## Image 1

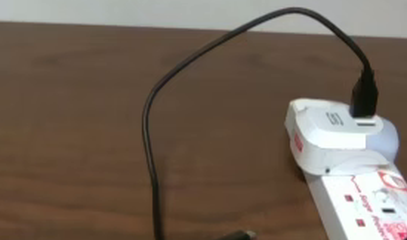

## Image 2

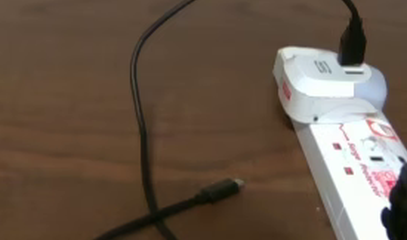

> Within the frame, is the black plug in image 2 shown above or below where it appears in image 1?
above
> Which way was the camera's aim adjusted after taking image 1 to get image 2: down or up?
down
